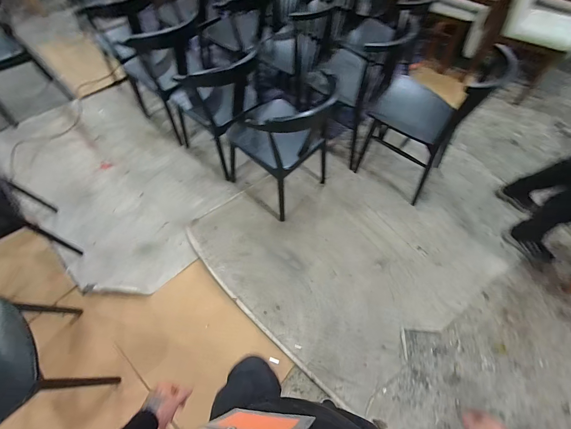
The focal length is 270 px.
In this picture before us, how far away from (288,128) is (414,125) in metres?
0.766

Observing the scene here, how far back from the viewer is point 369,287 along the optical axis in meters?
1.462

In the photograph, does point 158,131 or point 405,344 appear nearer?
point 405,344

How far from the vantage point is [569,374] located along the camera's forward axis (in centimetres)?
126.7

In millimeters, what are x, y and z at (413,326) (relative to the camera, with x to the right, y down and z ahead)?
(644, 561, 1357)

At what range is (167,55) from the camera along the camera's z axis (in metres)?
1.737

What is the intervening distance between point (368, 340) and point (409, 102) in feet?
4.319

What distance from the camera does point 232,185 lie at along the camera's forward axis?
181.6 centimetres

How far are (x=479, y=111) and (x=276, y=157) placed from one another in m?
1.860

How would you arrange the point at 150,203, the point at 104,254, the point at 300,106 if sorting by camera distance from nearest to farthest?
the point at 104,254, the point at 150,203, the point at 300,106

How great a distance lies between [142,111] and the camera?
215.8 centimetres

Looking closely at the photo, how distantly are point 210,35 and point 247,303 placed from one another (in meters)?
1.895

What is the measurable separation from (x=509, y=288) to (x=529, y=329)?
0.690 feet

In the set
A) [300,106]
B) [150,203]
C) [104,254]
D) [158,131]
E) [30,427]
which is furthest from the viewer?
[158,131]

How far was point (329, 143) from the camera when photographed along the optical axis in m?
2.025

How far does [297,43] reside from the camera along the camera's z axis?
1604mm

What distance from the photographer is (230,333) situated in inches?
51.65

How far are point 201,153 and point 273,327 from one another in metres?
1.385

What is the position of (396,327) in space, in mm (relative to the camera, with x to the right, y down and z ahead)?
(556, 567, 1357)

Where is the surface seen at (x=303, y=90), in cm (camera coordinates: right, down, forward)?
(12.1, -84.7, 185.8)

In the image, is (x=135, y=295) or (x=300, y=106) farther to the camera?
(x=300, y=106)

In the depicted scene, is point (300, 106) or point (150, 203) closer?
point (150, 203)

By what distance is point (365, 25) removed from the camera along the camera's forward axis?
2.013 metres
